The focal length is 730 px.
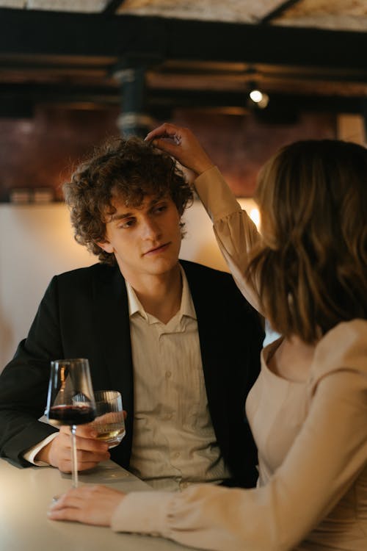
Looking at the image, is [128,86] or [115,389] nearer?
[115,389]

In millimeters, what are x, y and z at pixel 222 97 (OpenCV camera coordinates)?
(460, -2083, 8570)

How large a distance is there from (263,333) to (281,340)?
0.74m

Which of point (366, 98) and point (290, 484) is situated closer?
point (290, 484)

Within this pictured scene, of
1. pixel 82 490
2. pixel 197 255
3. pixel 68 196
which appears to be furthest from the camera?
pixel 197 255

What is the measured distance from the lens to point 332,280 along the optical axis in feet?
4.44

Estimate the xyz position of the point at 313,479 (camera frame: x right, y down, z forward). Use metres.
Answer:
(0.22, 0.34, 1.23)

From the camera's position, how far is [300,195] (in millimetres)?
1355

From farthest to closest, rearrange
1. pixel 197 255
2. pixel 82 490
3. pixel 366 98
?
pixel 366 98
pixel 197 255
pixel 82 490

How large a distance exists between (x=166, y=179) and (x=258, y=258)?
1024 mm

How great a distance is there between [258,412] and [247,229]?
79 cm

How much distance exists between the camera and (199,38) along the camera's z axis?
20.0 ft

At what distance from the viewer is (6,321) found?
20.0 feet

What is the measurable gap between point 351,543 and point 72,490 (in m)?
0.57

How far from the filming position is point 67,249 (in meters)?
6.13

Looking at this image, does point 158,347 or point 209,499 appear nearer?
point 209,499

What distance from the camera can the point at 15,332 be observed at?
611cm

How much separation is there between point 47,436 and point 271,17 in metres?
5.04

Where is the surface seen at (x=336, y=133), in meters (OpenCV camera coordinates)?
(2.01, -1.86, 9.60)

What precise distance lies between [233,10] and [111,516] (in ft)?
17.5

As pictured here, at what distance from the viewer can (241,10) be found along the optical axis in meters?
6.02

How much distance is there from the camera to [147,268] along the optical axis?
2.23 metres

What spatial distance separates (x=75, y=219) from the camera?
249 centimetres
